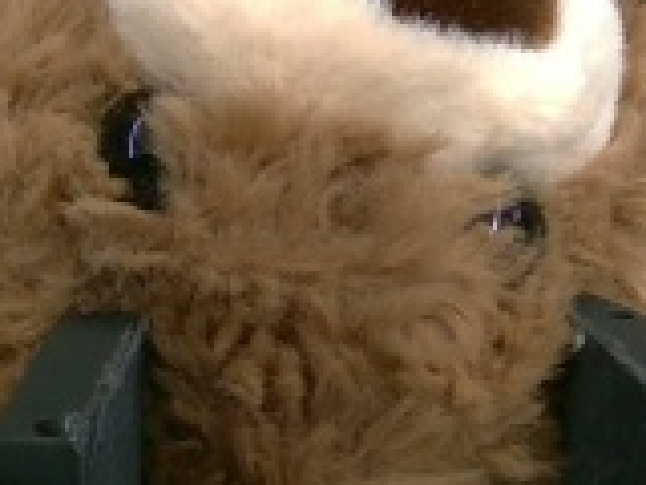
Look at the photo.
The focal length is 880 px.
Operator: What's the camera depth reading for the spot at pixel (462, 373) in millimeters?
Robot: 90
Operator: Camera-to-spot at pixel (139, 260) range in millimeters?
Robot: 91
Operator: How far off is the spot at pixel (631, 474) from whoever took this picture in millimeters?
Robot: 80
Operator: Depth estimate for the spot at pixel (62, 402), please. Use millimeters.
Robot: 73
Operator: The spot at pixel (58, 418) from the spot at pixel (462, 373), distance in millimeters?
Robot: 41
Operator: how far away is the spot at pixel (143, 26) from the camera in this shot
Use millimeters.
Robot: 95
